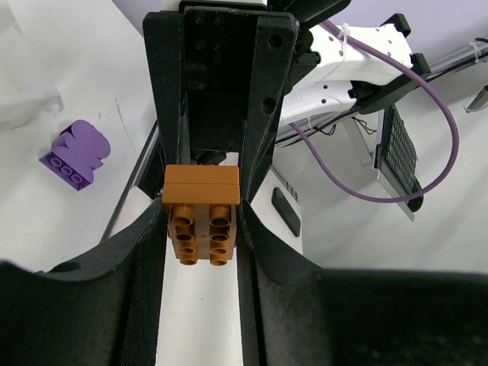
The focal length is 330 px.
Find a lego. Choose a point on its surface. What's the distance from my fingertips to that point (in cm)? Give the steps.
Where the fingertips would meet: at (202, 204), depth ≈ 14.9 cm
Lego: at (78, 152), depth ≈ 42.0 cm
Forward = object depth - fingertip depth = 42.0 - 14.9 = 27.1 cm
Right of the fingertips ≈ -16.9 cm
Down from the fingertips ≈ -3.4 cm
Distance = √(forward² + right² + down²) = √(27.1² + (-16.9)² + (-3.4)²) = 32.1 cm
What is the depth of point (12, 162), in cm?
37.8
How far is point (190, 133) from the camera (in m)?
0.232
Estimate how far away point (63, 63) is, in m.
0.497
